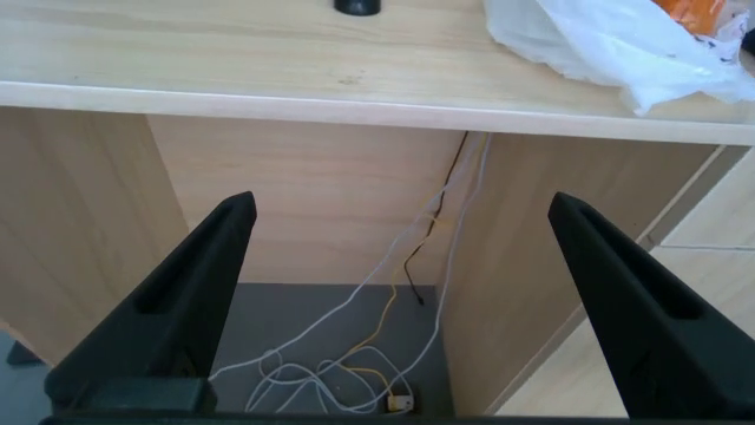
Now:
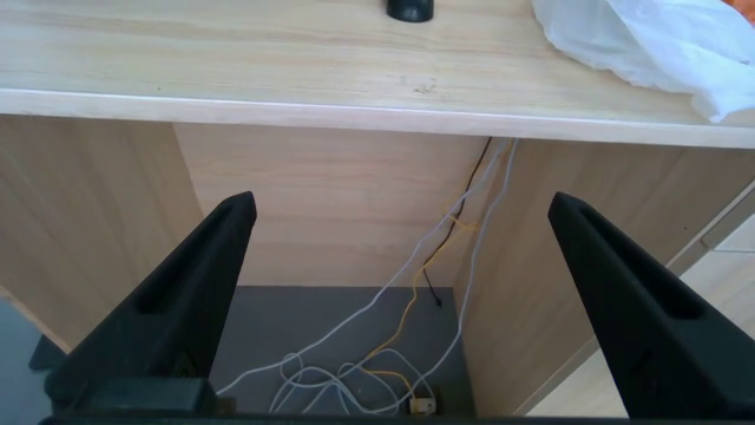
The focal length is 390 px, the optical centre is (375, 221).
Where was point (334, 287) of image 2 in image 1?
[316, 284]
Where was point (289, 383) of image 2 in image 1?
[267, 379]
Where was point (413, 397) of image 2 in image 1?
[391, 394]
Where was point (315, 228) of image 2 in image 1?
[294, 225]
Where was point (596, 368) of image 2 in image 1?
[565, 362]
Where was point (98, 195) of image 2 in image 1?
[62, 188]
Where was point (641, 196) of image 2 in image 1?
[597, 192]
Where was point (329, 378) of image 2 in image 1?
[308, 375]
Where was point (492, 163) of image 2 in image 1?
[468, 158]
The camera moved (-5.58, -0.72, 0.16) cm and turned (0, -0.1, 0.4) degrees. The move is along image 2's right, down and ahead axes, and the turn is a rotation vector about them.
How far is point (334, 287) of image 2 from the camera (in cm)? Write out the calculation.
Same point in image 1: (316, 284)
Lens distortion: small
Corrected for the turn = (316, 284) rotated by (0, 0.1, -0.4) degrees = (317, 284)
Parallax in x = 317 - 334 = -17 px
Pixels from centre = 317 - 375 = -58 px
Depth = (focal length × move right - pixels from centre × move ahead) / parallax = (390 × (-5.58) - (-58) × 0.16) / (-17) = (-2176.2 - (-9.28)) / (-17) = -2166.92 / (-17) = 127.5 cm
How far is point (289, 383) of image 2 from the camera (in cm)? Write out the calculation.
Same point in image 1: (267, 379)
Lens distortion: small
Corrected for the turn = (267, 379) rotated by (0, 0.1, -0.4) degrees = (269, 380)
Parallax in x = 269 - 289 = -20 px
Pixels from centre = 269 - 375 = -106 px
Depth = (focal length × move right - pixels from centre × move ahead) / parallax = (390 × (-5.58) - (-106) × 0.16) / (-20) = (-2176.2 - (-16.96)) / (-20) = -2159.24 / (-20) = 108.0 cm
